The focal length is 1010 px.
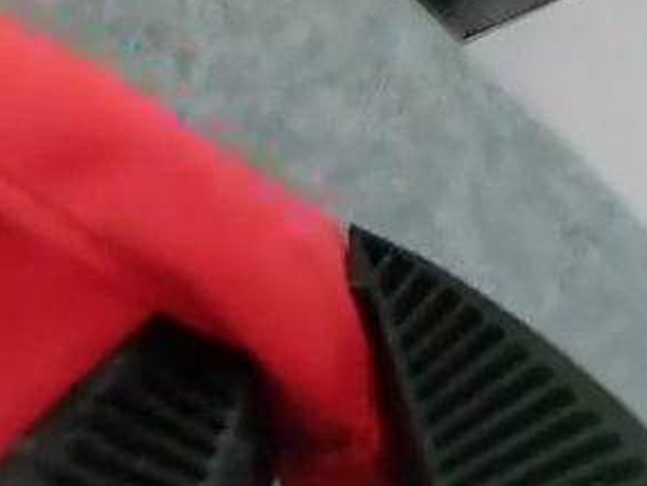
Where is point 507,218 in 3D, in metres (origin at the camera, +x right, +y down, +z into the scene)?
(0.057, -0.007, 0.315)

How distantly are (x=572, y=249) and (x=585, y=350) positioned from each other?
0.033m

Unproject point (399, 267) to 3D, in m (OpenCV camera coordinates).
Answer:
(0.009, 0.003, 0.128)

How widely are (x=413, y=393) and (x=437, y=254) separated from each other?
0.618 feet

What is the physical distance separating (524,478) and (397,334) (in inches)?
1.00

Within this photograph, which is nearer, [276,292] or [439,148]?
[276,292]

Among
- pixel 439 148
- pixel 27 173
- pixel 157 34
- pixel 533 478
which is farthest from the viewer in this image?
pixel 439 148

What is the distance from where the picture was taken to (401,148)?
29.0 cm

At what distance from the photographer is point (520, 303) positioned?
12.31 inches

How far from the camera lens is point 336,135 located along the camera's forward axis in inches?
10.85

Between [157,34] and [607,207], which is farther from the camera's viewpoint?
[607,207]

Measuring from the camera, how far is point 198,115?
24.8 cm

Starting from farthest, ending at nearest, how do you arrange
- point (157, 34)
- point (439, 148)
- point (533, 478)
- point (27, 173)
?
1. point (439, 148)
2. point (157, 34)
3. point (27, 173)
4. point (533, 478)

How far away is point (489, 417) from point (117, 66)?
0.160m

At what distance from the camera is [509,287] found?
311 mm

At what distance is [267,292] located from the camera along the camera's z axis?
0.387ft

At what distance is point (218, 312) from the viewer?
117 mm

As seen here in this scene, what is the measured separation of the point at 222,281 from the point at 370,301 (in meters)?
0.018

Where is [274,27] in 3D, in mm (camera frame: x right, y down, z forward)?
(-13, -57, 268)

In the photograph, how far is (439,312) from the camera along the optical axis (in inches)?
4.63

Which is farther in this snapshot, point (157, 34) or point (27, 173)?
point (157, 34)

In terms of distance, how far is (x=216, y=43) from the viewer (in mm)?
255
